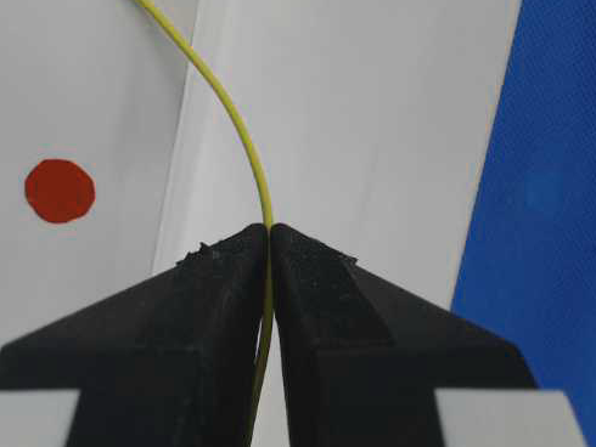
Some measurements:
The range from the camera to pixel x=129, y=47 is 18.6 cm.
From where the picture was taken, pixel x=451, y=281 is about 23.6 cm away.
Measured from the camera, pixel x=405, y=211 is 22.7 cm away.
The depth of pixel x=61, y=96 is 18.7 cm.
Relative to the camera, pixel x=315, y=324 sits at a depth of 9.3 cm.
